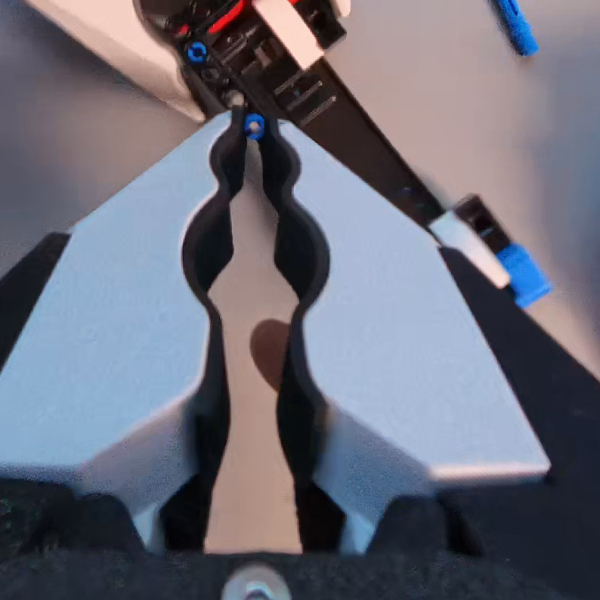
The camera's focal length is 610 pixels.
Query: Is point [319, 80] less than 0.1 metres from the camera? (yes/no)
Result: No
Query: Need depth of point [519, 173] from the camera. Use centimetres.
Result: Roughly 18.9 centimetres.
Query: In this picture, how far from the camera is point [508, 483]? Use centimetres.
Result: The camera is 7.0 centimetres from point [508, 483].
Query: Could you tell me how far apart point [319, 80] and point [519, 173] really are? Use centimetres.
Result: It comes to 6.9 centimetres.
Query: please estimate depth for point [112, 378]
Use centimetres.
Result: Looks like 7.5 centimetres.
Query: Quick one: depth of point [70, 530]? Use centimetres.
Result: I'd estimate 6.3 centimetres.
